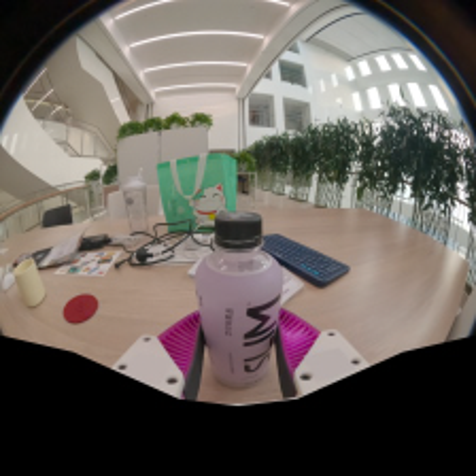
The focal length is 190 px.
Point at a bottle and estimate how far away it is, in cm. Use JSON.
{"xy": [239, 285], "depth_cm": 9.1}
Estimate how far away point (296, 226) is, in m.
0.713
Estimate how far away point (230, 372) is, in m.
0.118
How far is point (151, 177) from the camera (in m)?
2.651
